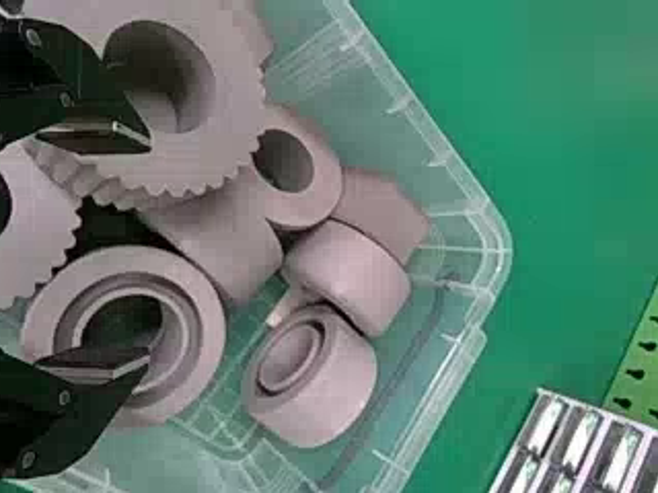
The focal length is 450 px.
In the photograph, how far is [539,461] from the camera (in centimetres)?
50.8

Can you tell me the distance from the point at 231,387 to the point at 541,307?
16.34 inches

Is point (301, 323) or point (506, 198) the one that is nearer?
point (301, 323)

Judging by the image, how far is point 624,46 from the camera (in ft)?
2.123

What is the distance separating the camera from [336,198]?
1.096 feet

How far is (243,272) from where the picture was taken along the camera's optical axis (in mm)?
272

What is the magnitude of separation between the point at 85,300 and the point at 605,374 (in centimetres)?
70.5

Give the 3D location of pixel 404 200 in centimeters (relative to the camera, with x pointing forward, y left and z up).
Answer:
(34.4, -5.8, 3.6)

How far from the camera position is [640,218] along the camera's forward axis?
2.240 ft

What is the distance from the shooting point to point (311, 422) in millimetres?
299

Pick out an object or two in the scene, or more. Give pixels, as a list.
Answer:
- smooth double-rimmed ring (50, 323)
- large toothed gray ring (231, 114)

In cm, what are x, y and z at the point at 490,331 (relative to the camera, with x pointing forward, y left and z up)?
(52.9, -19.4, -10.3)

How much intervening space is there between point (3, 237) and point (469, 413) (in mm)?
488

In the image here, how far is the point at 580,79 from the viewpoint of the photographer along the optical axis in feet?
1.972

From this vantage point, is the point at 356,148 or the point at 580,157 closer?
the point at 356,148

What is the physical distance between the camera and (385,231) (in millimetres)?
332

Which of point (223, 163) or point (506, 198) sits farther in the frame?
point (506, 198)

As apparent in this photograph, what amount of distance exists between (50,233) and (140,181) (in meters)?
0.061
